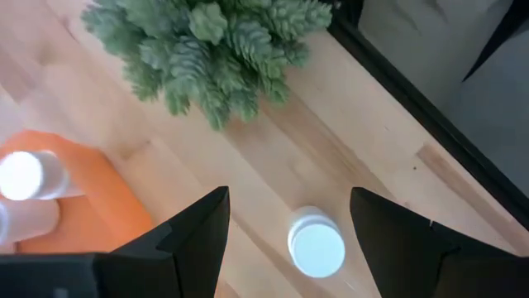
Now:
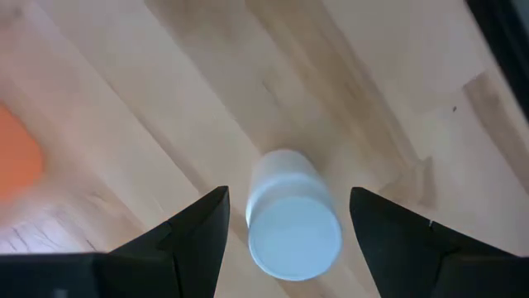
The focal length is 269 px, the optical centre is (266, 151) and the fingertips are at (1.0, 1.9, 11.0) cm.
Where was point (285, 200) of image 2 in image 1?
[310, 228]
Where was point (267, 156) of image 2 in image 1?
[296, 211]
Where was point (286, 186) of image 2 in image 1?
[309, 222]
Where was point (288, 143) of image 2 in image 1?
[308, 202]
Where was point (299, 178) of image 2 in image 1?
[317, 217]
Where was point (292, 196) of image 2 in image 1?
[313, 225]
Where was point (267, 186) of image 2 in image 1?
[298, 224]
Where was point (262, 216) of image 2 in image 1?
[297, 240]
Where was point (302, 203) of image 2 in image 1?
[320, 229]
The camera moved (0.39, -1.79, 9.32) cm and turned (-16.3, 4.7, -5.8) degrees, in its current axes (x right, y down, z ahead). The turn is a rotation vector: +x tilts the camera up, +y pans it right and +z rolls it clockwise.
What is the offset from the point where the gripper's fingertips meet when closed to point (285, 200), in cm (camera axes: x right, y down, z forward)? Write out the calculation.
In image 1: (310, 228)
Lens distortion: small
Corrected for the turn = (310, 228) rotated by (16.3, -4.7, 5.8) degrees = (282, 152)
Disparity in y = 152 − 200 = -48 px
Pixels from centre = 152 − 151 = 1 px
Depth = (focal length × move down − pixels from centre × move ahead) / disparity = (269 × (-1.79) − 1 × 9.32) / (-48) = (-481.51 − 9.32) / (-48) = -490.83 / (-48) = 10.2 cm
Right of the camera = (x − centre x) × depth / focal length = (285 − 266) × 10.2 / 269 = 0.7 cm
Down from the camera = (y − centre y) × depth / focal length = (200 − 151) × 10.2 / 269 = 1.9 cm
From the fingertips = (right, down, depth) − fingertips = (0.7, 1.9, 10.2) − (1.0, 1.9, 11.0) = (-0.3, 0.0, -0.8) cm
Would closing now pinch that exact spot? yes
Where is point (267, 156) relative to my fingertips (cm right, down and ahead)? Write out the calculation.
In image 1: (296, 211)
Lens distortion: small
Corrected for the turn = (296, 211) rotated by (16.3, -4.7, 5.8) degrees = (271, 135)
Disparity in y = 135 − 156 = -21 px
Pixels from centre = 135 − 151 = -16 px
Depth = (focal length × move down − pixels from centre × move ahead) / disparity = (269 × (-1.79) − (-16) × 9.32) / (-21) = (-481.51 − (-149.12)) / (-21) = -332.39 / (-21) = 15.8 cm
Right of the camera = (x − centre x) × depth / focal length = (267 − 266) × 15.8 / 269 = 0.1 cm
Down from the camera = (y − centre y) × depth / focal length = (156 − 151) × 15.8 / 269 = 0.3 cm
From the fingertips = (right, down, depth) − fingertips = (0.1, 0.3, 15.8) − (1.0, 1.9, 11.0) = (-0.9, -1.6, 4.8) cm
Would closing now pinch that exact spot? no
